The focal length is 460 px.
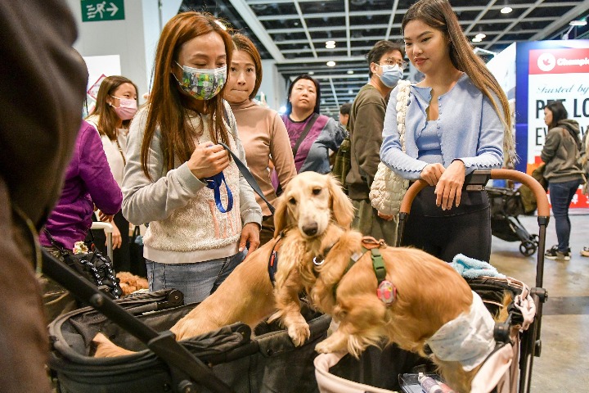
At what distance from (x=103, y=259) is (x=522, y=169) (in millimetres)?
8561

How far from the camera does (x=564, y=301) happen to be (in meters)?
3.96

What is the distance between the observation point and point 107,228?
2.65 meters

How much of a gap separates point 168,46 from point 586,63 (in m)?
9.50

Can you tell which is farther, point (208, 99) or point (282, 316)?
point (208, 99)

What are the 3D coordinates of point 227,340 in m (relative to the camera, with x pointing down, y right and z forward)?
(0.30, -0.14, 0.97)

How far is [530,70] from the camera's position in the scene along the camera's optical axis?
8.73 meters

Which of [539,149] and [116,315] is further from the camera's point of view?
[539,149]

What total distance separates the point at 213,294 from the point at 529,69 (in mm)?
9117

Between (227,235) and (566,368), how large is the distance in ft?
7.83

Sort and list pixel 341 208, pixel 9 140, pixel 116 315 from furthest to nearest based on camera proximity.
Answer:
pixel 341 208 → pixel 116 315 → pixel 9 140

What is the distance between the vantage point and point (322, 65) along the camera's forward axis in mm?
14375

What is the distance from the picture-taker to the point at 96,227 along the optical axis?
2645 millimetres

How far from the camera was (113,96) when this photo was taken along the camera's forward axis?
3328 mm

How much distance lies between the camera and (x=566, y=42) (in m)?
8.69

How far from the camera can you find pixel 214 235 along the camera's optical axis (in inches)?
57.6

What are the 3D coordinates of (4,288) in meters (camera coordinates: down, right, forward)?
(0.08, -0.24, 0.38)

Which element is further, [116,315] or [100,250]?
[100,250]

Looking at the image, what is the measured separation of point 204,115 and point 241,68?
0.78m

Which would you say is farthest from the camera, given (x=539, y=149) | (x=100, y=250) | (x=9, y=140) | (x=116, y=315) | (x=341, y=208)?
(x=539, y=149)

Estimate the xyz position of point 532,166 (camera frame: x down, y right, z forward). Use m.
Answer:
(-0.55, 4.42, 8.55)

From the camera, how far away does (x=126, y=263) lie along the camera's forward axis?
3584mm

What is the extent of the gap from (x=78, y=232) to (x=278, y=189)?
115cm
